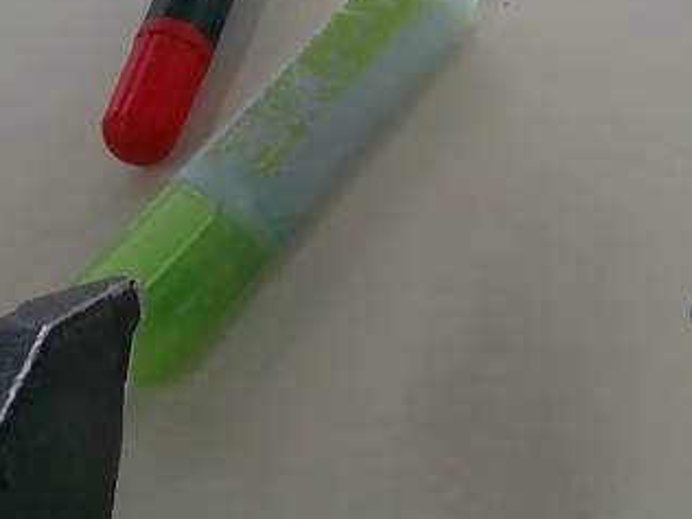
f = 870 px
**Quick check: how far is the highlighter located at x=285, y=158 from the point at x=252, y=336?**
3.4 cm

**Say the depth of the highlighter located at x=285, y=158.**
16.2 cm

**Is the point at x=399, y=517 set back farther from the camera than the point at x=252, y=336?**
nope

